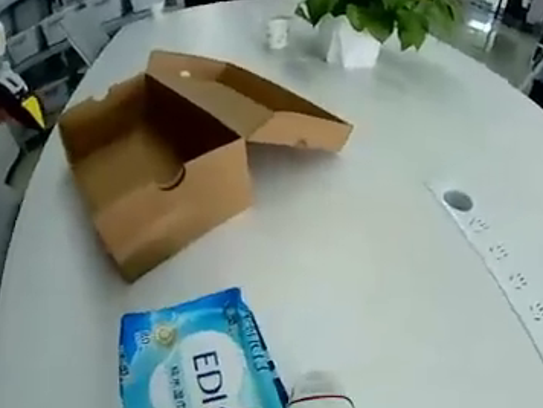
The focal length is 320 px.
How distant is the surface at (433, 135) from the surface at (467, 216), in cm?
Approx. 18.3 cm
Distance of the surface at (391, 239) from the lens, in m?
Approx. 0.319 m
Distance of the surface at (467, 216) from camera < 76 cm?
Yes
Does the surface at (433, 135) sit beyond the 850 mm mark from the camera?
No
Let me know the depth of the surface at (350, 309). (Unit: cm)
Approx. 26.5 cm
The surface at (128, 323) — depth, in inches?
Approx. 8.4 in
